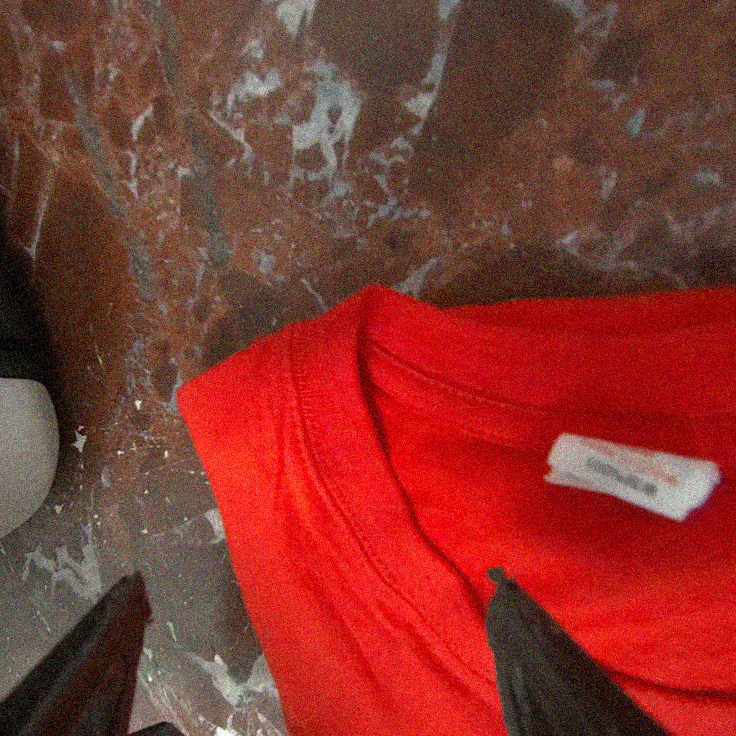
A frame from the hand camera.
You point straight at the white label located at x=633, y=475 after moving 7.2 cm to the right and 1.9 cm up.
